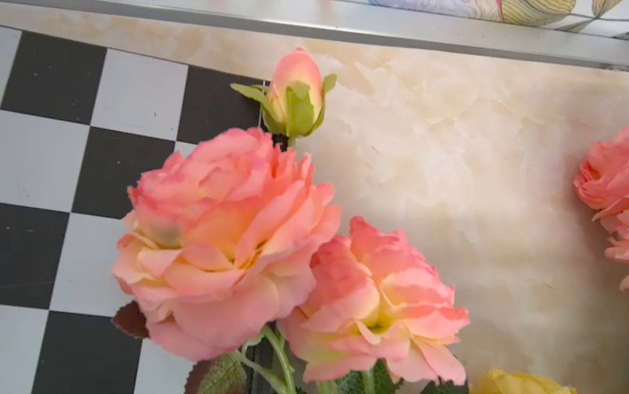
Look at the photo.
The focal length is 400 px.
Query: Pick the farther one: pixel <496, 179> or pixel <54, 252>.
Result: Pixel <496, 179>
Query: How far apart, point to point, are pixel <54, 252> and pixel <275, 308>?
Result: About 3.8 inches
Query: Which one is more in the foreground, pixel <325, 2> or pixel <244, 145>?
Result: Pixel <244, 145>
